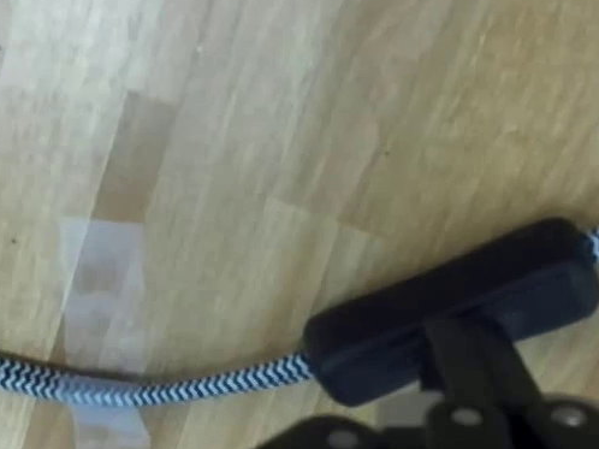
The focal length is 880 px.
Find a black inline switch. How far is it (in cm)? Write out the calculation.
Position in the image: (521, 284)
Edges: (313, 372), (592, 256)
Size in the image = √((592 − 313)² + (372 − 256)²) = 302 px
Physical size ≈ 5.6 cm
Depth = focal length × physical size ÷ size in the image = 880 × 5.6 ÷ 302 = 16.3 cm
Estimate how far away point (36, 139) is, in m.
0.18
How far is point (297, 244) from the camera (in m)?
0.18
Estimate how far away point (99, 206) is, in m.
0.18
